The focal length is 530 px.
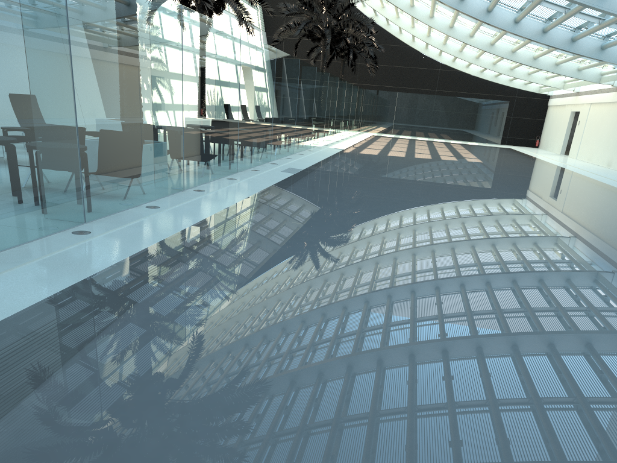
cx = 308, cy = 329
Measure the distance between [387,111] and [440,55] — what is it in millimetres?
4581

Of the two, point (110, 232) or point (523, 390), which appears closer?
point (523, 390)

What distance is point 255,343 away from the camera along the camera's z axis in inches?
141

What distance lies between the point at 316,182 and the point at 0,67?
724cm

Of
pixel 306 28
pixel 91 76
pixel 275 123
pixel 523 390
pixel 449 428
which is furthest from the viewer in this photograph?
pixel 306 28

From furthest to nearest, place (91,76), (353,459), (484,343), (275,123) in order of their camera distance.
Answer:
1. (275,123)
2. (91,76)
3. (484,343)
4. (353,459)

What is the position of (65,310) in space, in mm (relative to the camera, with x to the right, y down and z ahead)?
(-1777, -140, 3840)

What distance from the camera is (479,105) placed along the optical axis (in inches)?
1324

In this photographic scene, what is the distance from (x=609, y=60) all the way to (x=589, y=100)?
10.2 meters

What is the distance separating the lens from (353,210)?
850 cm

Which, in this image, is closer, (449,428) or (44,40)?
(449,428)

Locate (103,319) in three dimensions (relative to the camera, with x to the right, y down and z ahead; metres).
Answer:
(-1.46, -0.07, 3.75)

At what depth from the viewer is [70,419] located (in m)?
2.60

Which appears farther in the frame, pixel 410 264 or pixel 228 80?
pixel 228 80

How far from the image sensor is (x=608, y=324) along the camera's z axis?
14.8 ft

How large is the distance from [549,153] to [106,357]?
106ft

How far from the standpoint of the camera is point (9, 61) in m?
4.62

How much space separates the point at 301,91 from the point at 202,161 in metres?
8.39

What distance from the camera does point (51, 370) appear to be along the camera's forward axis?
9.92 ft

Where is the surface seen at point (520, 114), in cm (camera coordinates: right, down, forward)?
(1392, -1409, 3453)

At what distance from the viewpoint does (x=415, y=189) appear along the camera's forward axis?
37.6ft

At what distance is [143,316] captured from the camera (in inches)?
152

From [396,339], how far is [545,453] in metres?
1.42
